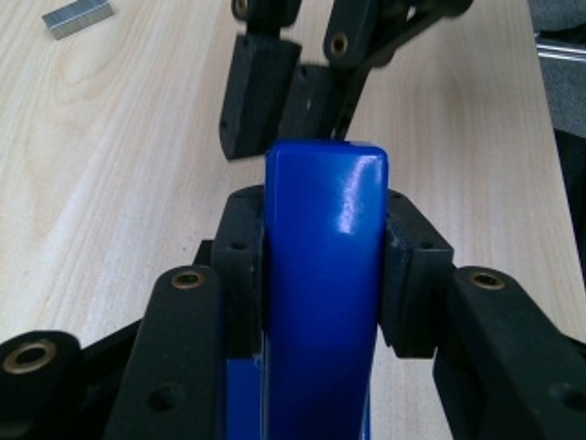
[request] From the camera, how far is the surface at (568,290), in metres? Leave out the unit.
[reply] 0.175
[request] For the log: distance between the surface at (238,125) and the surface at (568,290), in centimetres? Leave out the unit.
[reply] 15.8
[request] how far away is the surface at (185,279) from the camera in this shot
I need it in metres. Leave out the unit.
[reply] 0.073
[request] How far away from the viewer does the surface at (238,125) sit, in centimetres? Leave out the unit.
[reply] 13.0
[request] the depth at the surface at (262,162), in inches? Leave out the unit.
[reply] 7.6
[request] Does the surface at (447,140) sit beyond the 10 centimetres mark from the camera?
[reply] yes
